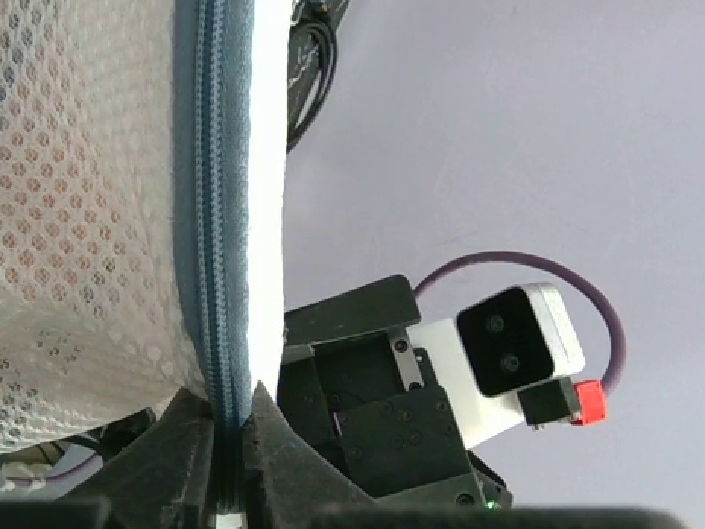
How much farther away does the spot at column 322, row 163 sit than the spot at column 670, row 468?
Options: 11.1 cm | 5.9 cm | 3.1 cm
11.1 cm

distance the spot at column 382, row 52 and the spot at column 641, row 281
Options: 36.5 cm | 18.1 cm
36.5 cm

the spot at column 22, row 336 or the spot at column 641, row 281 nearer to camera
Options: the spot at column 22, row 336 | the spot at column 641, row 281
the spot at column 22, row 336

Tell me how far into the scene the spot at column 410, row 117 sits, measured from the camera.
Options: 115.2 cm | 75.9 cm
75.9 cm

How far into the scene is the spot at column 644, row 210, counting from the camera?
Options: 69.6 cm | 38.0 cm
69.6 cm

